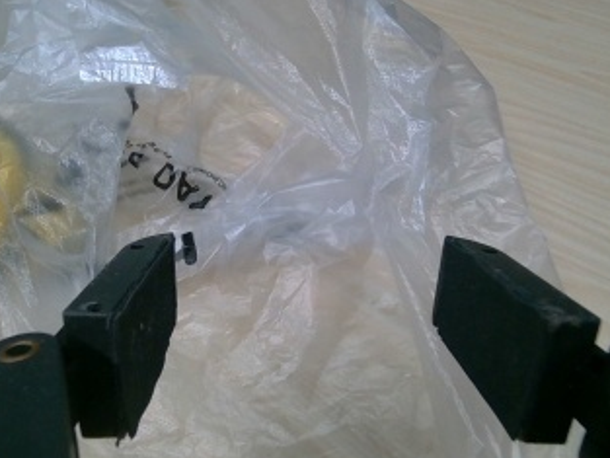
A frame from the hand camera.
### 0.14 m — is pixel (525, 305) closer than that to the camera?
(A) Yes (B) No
(A)

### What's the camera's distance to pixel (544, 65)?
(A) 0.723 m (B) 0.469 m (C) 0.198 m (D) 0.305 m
(D)

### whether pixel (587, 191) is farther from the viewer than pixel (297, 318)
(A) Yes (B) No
(A)

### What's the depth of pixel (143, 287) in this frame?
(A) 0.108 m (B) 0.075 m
(B)

